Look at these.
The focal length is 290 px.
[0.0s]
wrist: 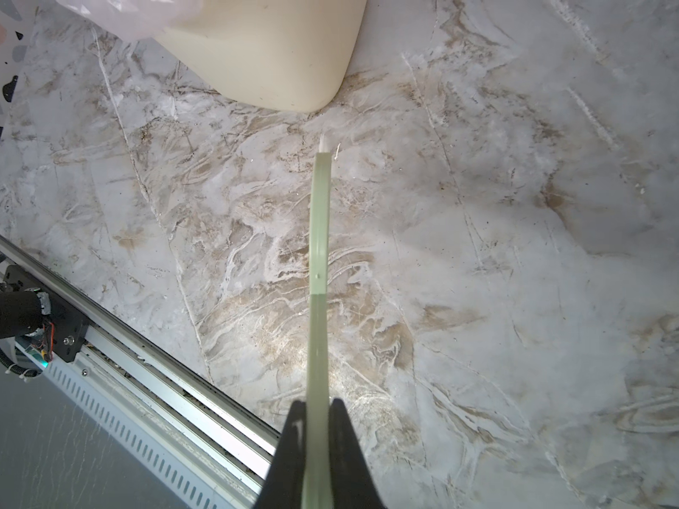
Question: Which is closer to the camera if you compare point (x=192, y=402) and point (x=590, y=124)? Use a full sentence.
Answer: Comparing how far point (x=192, y=402) and point (x=590, y=124) are from the camera, the nearer is point (x=590, y=124).

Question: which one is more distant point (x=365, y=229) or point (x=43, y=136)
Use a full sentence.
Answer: Checking point (x=365, y=229) against point (x=43, y=136), the farther from the camera turns out to be point (x=43, y=136).

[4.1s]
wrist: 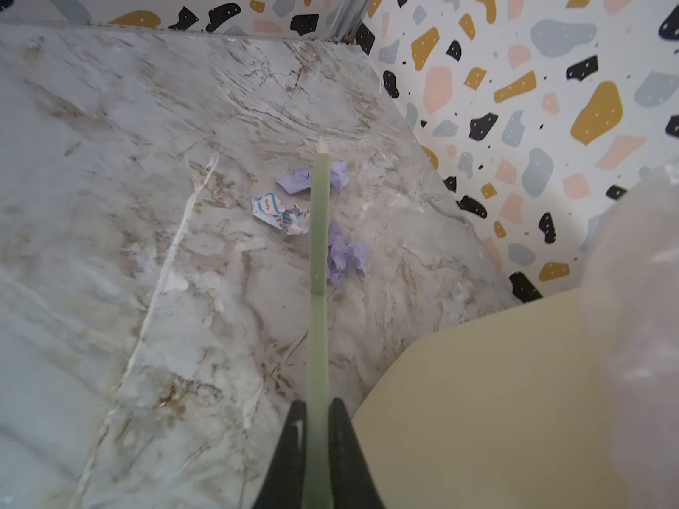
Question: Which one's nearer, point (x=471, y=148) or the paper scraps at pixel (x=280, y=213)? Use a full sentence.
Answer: Of point (x=471, y=148) and the paper scraps at pixel (x=280, y=213), nearest the camera position is the paper scraps at pixel (x=280, y=213).

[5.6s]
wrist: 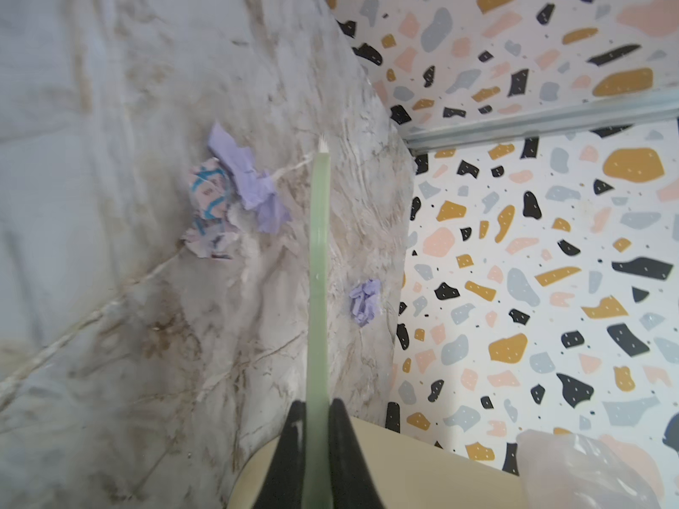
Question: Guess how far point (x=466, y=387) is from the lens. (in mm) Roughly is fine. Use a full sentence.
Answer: In this image, the depth of point (x=466, y=387) is roughly 522 mm.

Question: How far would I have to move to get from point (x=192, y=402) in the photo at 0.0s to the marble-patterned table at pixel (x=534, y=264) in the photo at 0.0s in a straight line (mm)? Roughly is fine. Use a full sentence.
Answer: Taking depth into account, point (x=192, y=402) in the photo at 0.0s and the marble-patterned table at pixel (x=534, y=264) in the photo at 0.0s are 418 mm apart.

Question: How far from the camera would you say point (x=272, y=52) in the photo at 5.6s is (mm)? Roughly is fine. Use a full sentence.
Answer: Point (x=272, y=52) in the photo at 5.6s has a depth from the camera of 243 mm.

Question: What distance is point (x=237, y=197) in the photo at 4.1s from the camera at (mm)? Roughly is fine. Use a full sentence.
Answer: From the lens, point (x=237, y=197) in the photo at 4.1s is about 278 mm away.

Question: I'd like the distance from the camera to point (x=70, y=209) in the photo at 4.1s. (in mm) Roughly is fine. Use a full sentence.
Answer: The depth at point (x=70, y=209) in the photo at 4.1s is 201 mm.

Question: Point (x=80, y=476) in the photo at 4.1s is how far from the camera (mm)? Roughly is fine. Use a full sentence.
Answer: The camera's distance to point (x=80, y=476) in the photo at 4.1s comes out to 158 mm.

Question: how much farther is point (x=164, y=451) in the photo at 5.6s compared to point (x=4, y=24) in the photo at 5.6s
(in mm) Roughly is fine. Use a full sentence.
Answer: Depth-wise, point (x=164, y=451) in the photo at 5.6s exceeds point (x=4, y=24) in the photo at 5.6s by 70 mm.

